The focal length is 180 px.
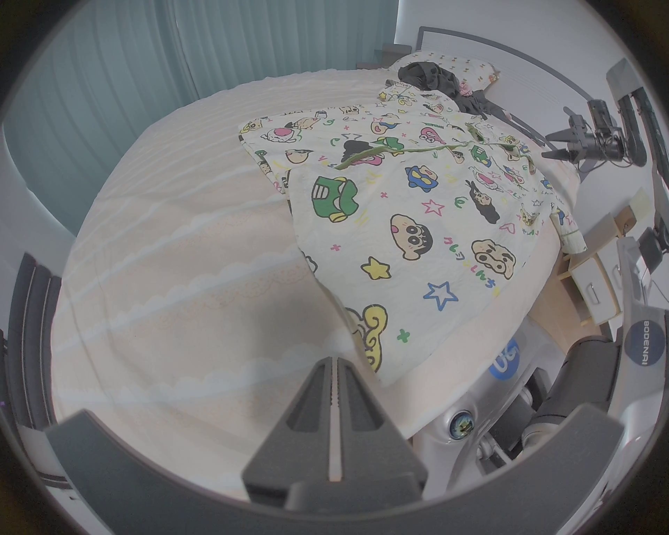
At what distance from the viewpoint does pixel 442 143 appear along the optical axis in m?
0.23

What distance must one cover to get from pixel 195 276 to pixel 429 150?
320mm

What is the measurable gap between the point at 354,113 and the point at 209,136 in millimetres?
307

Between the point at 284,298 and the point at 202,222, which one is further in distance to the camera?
the point at 202,222

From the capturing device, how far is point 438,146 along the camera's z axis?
22.5cm

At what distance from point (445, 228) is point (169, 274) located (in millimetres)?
259

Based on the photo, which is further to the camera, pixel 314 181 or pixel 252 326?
pixel 314 181

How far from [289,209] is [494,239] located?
8.16 inches

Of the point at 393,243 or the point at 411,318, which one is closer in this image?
the point at 411,318

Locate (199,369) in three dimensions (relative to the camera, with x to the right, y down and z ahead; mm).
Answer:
(-92, 71, 96)

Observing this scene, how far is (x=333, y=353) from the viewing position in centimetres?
10.7

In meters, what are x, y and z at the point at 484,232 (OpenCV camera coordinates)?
(0.154, -0.035, 0.148)

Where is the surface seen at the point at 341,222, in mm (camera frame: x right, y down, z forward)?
(8, -38, 150)

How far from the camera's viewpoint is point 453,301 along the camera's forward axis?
11.2 cm

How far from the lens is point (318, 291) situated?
12.6cm

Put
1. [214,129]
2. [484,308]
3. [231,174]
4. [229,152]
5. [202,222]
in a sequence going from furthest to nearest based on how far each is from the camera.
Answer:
[214,129] > [229,152] > [231,174] > [202,222] > [484,308]

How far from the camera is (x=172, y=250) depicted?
0.14 metres

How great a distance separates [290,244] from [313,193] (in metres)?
0.05

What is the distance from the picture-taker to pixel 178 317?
0.11 metres

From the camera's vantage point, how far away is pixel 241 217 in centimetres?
16.0

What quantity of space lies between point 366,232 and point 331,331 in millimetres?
81

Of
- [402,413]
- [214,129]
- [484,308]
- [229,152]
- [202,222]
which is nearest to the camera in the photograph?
[402,413]

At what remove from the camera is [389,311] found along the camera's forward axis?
10.5 cm
